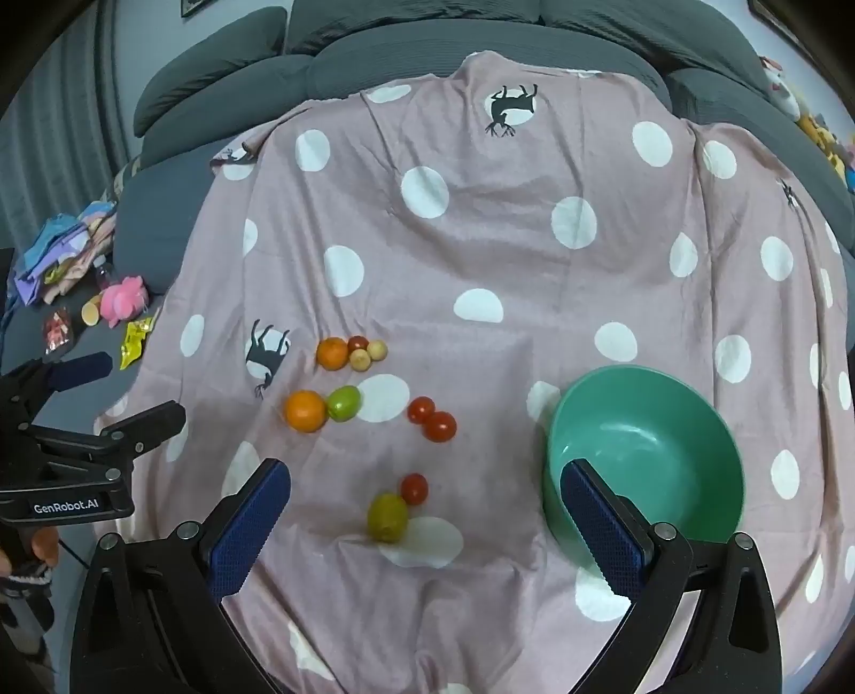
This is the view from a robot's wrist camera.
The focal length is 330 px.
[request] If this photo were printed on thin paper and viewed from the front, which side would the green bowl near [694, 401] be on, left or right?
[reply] right
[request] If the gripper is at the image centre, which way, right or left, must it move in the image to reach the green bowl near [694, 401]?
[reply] right
